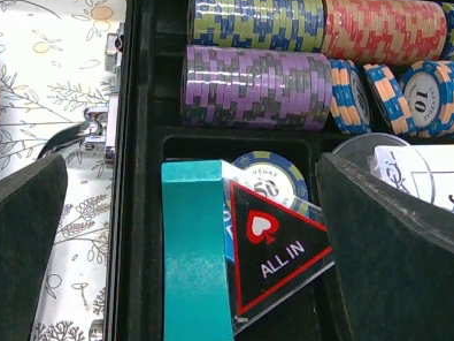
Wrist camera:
Moving the poker case at x=302, y=339 the least distance sideways to touch a side border, which border, right or left, would it touch?
[1] right
[2] left
1
To centre the poker case at x=302, y=339 in the next shot, should the wrist yaw left or right?
[1] right
[2] left
1
